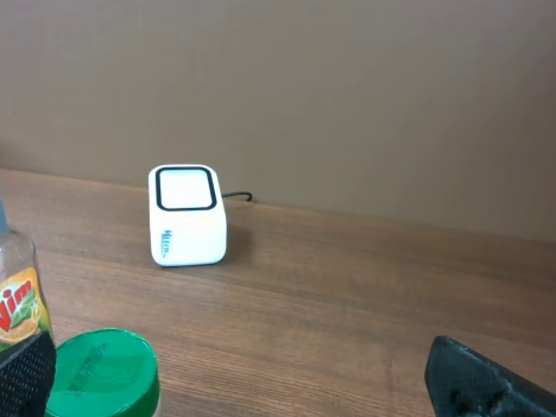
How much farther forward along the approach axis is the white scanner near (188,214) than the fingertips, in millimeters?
335 mm.
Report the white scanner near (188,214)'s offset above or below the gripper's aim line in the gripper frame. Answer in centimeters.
Down: 11.7 cm.
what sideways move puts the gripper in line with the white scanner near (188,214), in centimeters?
Left: 6.4 cm.
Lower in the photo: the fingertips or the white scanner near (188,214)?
The fingertips.
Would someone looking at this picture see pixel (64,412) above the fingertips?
No.
